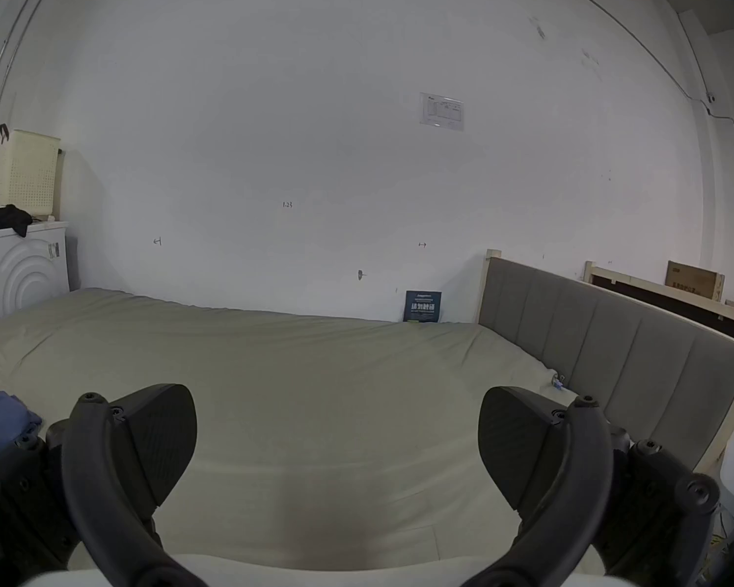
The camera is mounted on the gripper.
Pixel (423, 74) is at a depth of 975 mm.
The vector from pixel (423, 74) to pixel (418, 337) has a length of 1125 mm.
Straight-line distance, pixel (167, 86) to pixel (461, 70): 1398 mm.
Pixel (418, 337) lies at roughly 1016 mm from the camera.
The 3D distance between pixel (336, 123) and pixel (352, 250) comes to 545 mm.
